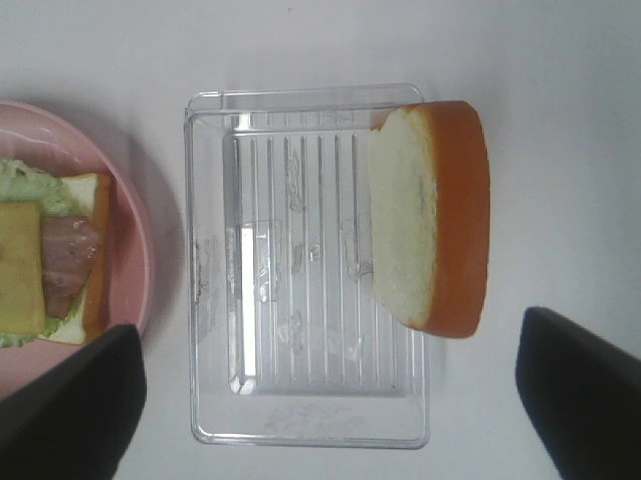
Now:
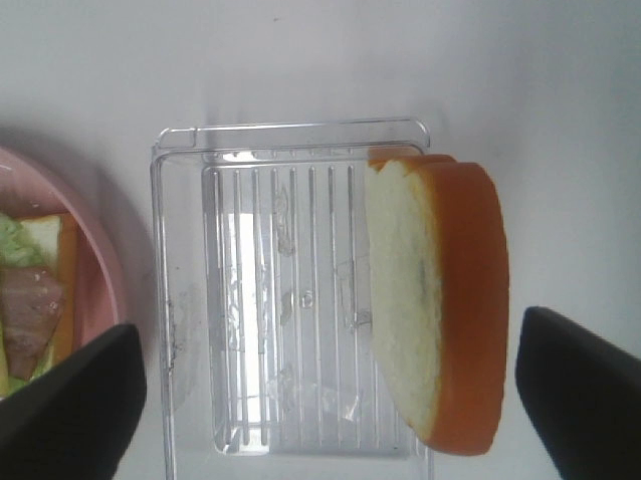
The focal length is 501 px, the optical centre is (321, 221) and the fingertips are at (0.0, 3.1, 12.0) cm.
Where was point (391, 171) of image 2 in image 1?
[392, 119]
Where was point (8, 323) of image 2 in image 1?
[47, 267]
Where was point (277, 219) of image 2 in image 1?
[289, 181]
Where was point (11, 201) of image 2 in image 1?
[50, 163]
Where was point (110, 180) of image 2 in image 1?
[141, 148]
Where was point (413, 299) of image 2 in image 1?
[412, 213]
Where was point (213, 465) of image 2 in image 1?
[229, 402]
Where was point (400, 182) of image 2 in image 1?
[400, 124]
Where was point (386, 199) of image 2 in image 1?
[388, 147]
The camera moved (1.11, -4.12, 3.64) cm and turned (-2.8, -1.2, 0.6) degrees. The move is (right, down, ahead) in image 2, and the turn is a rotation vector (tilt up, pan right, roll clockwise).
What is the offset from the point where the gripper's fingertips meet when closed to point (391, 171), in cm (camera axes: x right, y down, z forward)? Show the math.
Same point in image 1: (392, 119)
Lens distortion: small
Corrected for the turn = (392, 119) rotated by (2.8, 1.2, -0.6) degrees = (402, 92)
Disparity in y = 92 − 171 = -79 px
Pixels from centre = 92 − 221 = -129 px
Depth = (focal length × move down − pixels from centre × move ahead) / disparity = (501 × (-4.12) − (-129) × 3.64) / (-79) = (-2064.12 − (-469.56)) / (-79) = -1594.56 / (-79) = 20.2 cm
Right of the camera = (x − centre x) × depth / focal length = (391 − 321) × 20.2 / 501 = 2.8 cm
Down from the camera = (y − centre y) × depth / focal length = (171 − 221) × 20.2 / 501 = -2.0 cm
From the fingertips = (right, down, depth) − fingertips = (2.8, -2.0, 20.2) − (0.0, 3.1, 12.0) = (2.8, -5.1, 8.2) cm
Would closing now pinch that exact spot? no
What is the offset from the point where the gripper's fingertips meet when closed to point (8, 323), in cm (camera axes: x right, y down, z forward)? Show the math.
Same point in image 1: (47, 267)
Lens distortion: small
Corrected for the turn = (47, 267) rotated by (2.8, 1.2, -0.6) degrees = (62, 245)
Disparity in y = 245 − 323 = -78 px
Pixels from centre = 245 − 221 = 24 px
Depth = (focal length × move down − pixels from centre × move ahead) / disparity = (501 × (-4.12) − 24 × 3.64) / (-78) = (-2064.12 − 87.36) / (-78) = -2151.48 / (-78) = 27.6 cm
Right of the camera ≈ -17.0 cm
Down from the camera ≈ 5.5 cm
From the fingertips = (right, down, depth) − fingertips = (-17.0, 5.5, 27.6) − (0.0, 3.1, 12.0) = (-17.0, 2.4, 15.6) cm
Would closing now pinch that exact spot? no
